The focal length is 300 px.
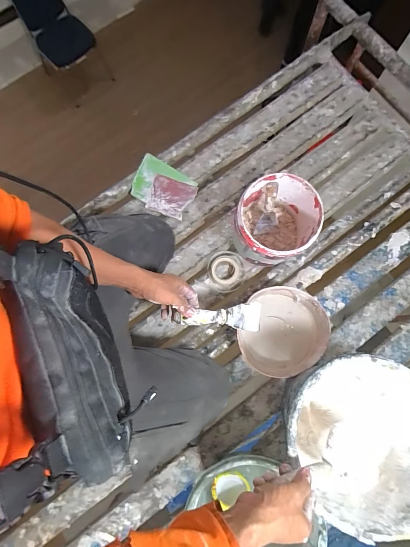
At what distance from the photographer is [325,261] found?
2.586 feet

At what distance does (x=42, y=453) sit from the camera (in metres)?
0.231

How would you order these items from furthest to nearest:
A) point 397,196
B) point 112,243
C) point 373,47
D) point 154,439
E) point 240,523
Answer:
point 373,47 → point 397,196 → point 112,243 → point 154,439 → point 240,523

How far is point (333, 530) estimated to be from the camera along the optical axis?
81.67 inches

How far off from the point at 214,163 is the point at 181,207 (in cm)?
15.9

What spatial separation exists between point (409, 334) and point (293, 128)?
0.636 m

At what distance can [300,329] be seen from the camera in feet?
2.436

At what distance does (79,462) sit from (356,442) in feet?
1.962

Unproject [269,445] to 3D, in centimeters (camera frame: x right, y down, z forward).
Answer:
(15.2, 40.7, 71.9)

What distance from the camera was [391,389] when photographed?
1.998 feet

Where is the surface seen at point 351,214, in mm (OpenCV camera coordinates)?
(397, -161, 822)

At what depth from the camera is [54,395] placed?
26.1 cm

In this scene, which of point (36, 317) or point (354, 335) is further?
point (354, 335)

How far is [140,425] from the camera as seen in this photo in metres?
0.513

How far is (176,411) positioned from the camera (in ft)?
1.820

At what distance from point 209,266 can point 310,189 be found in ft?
1.026

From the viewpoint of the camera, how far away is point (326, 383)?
2.167 feet

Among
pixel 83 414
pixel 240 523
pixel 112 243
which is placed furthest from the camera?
pixel 112 243

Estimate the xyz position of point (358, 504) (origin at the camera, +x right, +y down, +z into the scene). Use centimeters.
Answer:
(27.3, 41.0, 54.0)

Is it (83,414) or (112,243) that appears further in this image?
(112,243)

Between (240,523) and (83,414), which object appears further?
(240,523)

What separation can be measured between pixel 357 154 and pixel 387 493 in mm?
801

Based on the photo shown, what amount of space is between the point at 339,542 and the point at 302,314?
2.251m
